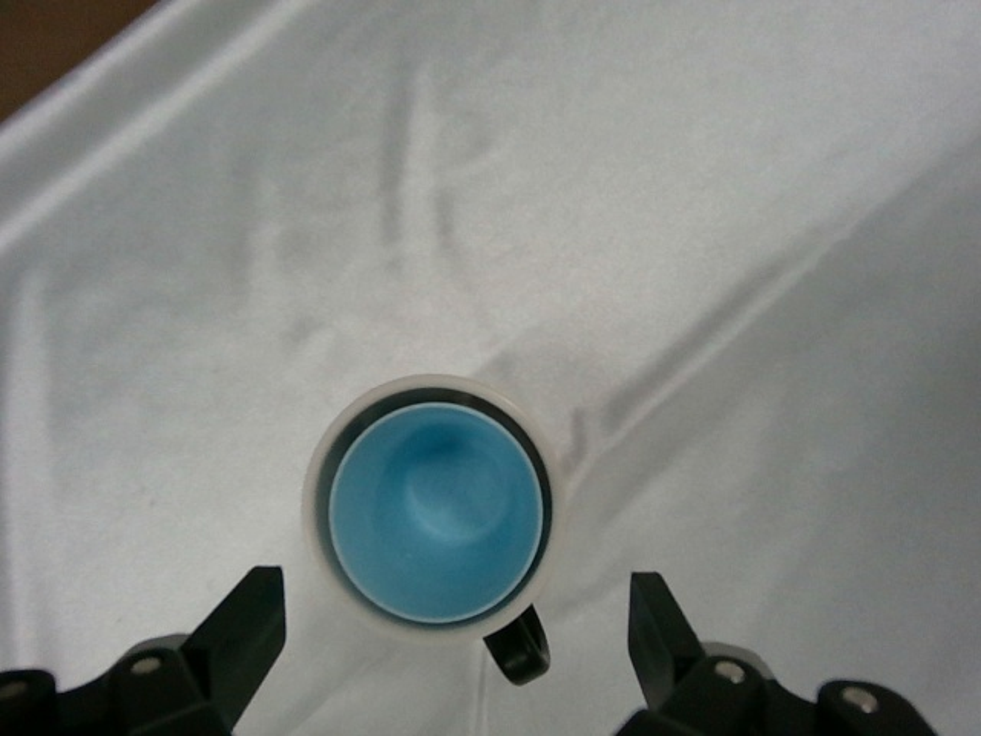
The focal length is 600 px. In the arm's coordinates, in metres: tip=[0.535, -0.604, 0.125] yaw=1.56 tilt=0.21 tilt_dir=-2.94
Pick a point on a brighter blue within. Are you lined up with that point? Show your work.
Brighter blue within: pixel (437, 509)
Where the gripper would land: (477, 555)
Gap right in the image ≈ -0.018 m
Gap up in the image ≈ 0.016 m
Image right, in the arm's axes = (cos(yaw), sin(yaw)) = (cos(1.56), sin(1.56)) = (0.011, 1.000)
Image up, in the arm's axes = (-sin(yaw), cos(yaw)) = (-1.000, 0.011)
Move = gap right × image right + gap up × image up = -0.018 × (0.011, 1.000) + 0.016 × (-1.000, 0.011) = (-0.016, -0.018) m
Goal = tip + move = (0.535, -0.604) + (-0.016, -0.018) = (0.519, -0.622) m
Length of the move = √((-0.016)² + (-0.018)²) = 0.024 m
Lined up (within 0.02 m)? 0.024 ≥ 0.02, so no
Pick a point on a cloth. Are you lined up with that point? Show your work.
Cloth: pixel (685, 223)
Where the gripper would land: (477, 555)
Gap right in the image ≈ 0.102 m
Gap up in the image ≈ 0.152 m
Image right, in the arm's axes = (cos(yaw), sin(yaw)) = (cos(1.56), sin(1.56)) = (0.011, 1.000)
Image up, in the arm's axes = (-sin(yaw), cos(yaw)) = (-1.000, 0.011)
Move = gap right × image right + gap up × image up = 0.102 × (0.011, 1.000) + 0.152 × (-1.000, 0.011) = (-0.151, 0.104) m
Goal = tip + move = (0.535, -0.604) + (-0.151, 0.104) = (0.384, -0.500) m
Length of the move = √((-0.151)² + 0.104²) = 0.183 m
Lined up (within 0.02 m)? 0.183 ≥ 0.02, so no
